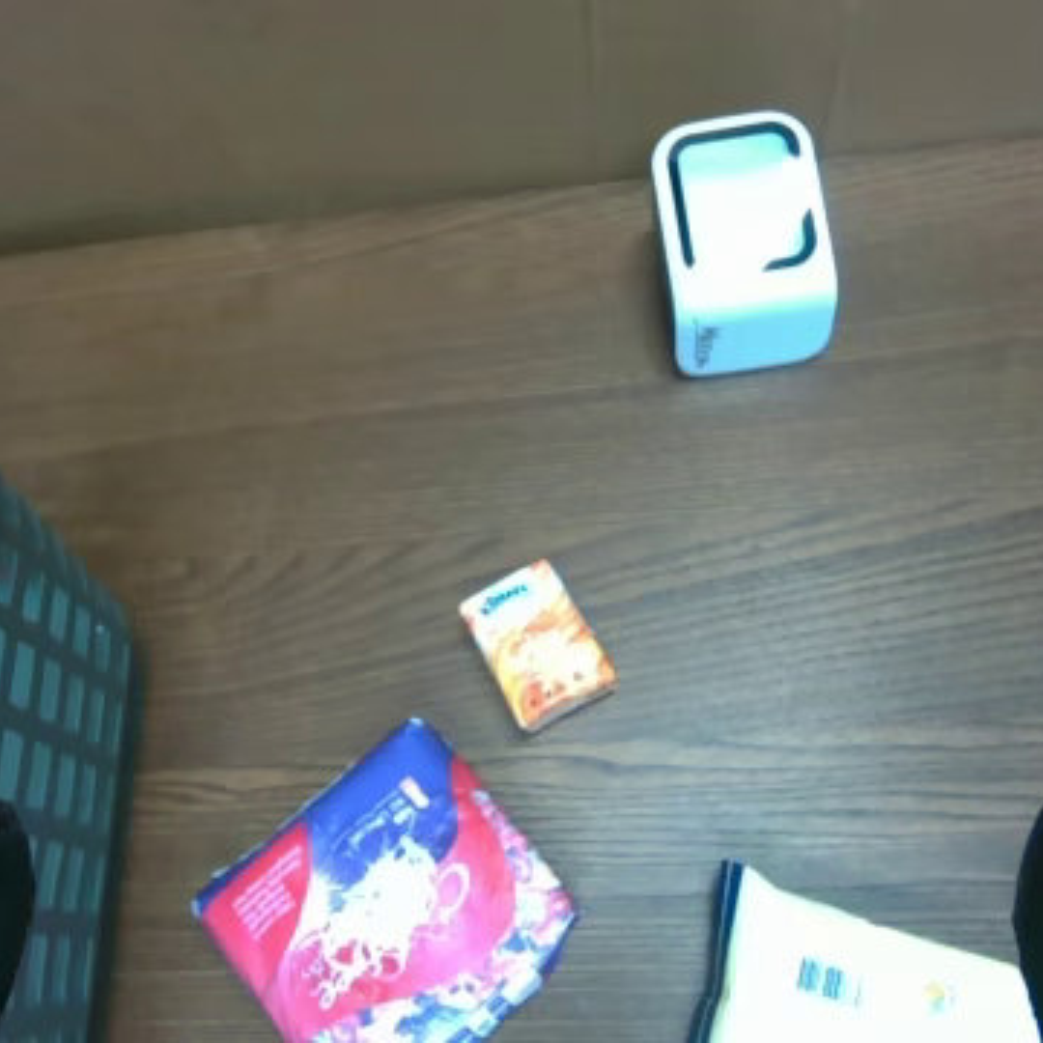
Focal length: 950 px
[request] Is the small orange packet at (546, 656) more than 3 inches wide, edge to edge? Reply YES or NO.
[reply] NO.
